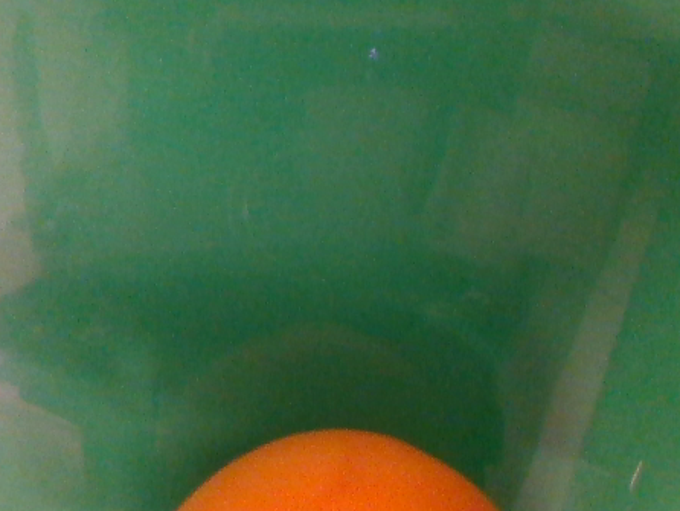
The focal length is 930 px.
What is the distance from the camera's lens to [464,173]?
0.15m

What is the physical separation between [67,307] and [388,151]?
5.7 centimetres

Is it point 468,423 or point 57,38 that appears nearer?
point 57,38

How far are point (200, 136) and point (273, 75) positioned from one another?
0.01 m

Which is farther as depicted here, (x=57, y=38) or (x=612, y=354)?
(x=612, y=354)

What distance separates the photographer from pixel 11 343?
15.0cm

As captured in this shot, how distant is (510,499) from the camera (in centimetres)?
16.7

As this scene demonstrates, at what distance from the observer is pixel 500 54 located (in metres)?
0.15

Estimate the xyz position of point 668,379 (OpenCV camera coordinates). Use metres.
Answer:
(0.058, 0.022, 0.165)

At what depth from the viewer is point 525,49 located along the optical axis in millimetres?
150

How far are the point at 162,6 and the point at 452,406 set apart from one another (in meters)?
0.08

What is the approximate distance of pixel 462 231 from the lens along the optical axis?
155 millimetres

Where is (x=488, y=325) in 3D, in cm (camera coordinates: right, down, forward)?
(2.5, 1.2, 15.9)

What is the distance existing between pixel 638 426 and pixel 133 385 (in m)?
0.09

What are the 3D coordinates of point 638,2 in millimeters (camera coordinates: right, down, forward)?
(48, -41, 150)

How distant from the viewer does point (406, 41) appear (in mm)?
147

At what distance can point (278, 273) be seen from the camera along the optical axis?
0.502 ft

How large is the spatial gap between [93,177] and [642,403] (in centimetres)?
10.1

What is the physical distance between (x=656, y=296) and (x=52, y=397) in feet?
0.34

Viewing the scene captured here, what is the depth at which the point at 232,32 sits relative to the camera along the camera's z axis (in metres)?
0.14
